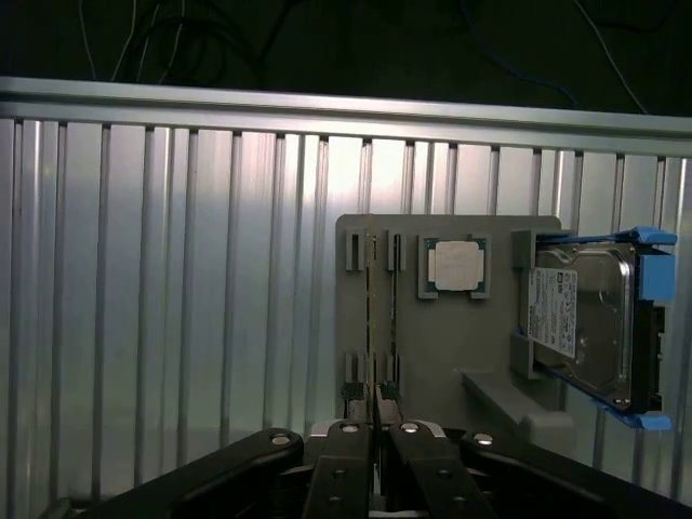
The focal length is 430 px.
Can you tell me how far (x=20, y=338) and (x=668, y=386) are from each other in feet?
2.02

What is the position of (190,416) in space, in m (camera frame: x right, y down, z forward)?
(-0.144, 0.142, 0.395)

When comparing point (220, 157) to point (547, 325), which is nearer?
point (547, 325)

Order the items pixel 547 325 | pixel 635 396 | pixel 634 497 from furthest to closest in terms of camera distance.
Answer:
pixel 547 325 → pixel 635 396 → pixel 634 497

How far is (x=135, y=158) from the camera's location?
39.0cm

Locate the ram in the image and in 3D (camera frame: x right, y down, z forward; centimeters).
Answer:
(373, 325), at (2.6, 5.5, 38.5)

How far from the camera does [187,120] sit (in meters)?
0.39

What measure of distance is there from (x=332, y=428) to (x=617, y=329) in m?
0.22

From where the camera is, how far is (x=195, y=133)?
15.49 inches

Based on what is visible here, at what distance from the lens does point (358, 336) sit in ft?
1.27

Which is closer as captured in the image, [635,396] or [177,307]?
[635,396]

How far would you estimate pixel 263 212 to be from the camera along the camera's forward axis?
0.39 meters

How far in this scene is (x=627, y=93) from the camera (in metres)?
1.25

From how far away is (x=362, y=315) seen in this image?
1.268ft

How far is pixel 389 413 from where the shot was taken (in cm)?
12.6

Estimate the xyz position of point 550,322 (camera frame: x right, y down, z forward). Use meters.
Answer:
(0.159, 0.045, 0.328)

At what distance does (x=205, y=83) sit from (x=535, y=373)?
1.20 metres

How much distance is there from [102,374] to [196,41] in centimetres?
113.8
